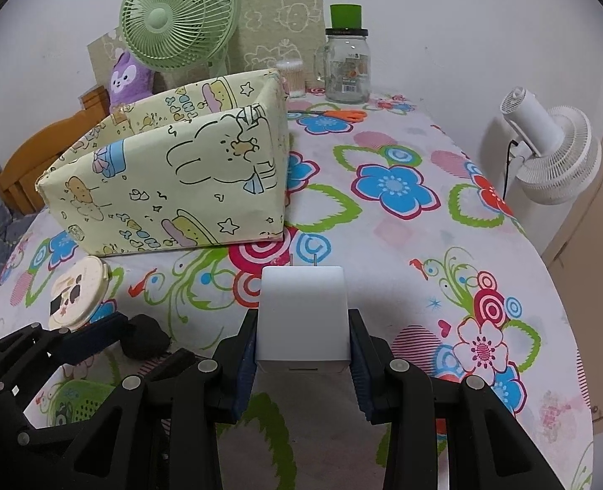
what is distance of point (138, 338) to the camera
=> Close to 12.9 centimetres.
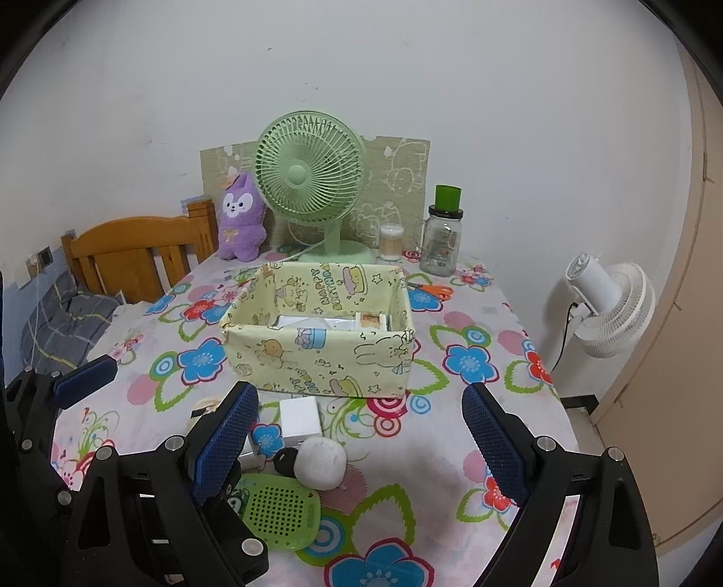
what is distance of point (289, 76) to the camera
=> Close to 47.1 centimetres.
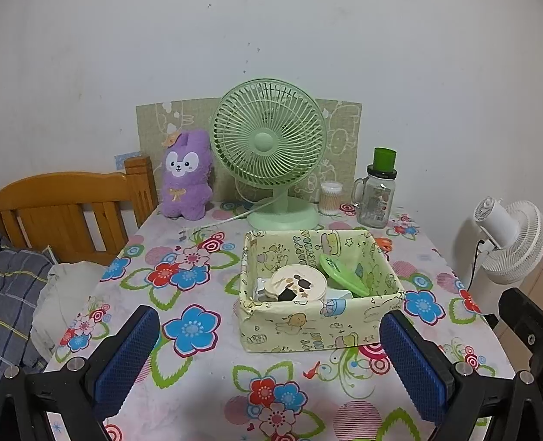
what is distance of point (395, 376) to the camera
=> Close to 27.2 centimetres.
